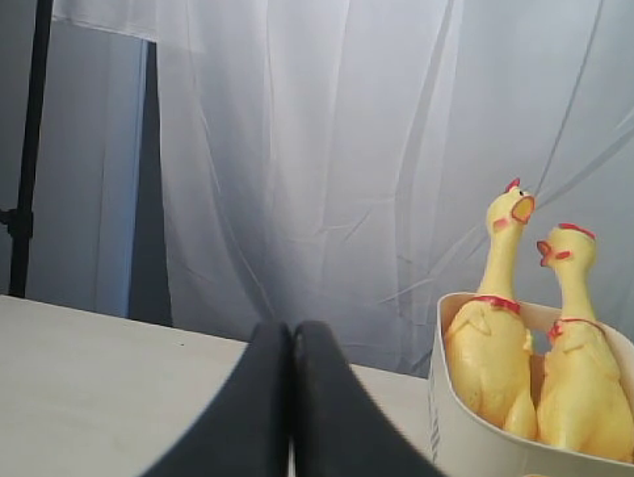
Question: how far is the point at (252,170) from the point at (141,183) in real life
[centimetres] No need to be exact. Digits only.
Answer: 26

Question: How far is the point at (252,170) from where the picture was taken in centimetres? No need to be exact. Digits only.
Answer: 94

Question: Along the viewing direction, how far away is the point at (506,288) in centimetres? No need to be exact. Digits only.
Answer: 64

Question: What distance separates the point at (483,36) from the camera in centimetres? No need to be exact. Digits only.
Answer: 79

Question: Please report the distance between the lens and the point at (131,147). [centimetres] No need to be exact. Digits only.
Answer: 108

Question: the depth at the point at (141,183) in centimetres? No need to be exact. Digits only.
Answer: 109

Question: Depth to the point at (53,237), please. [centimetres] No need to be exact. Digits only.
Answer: 118

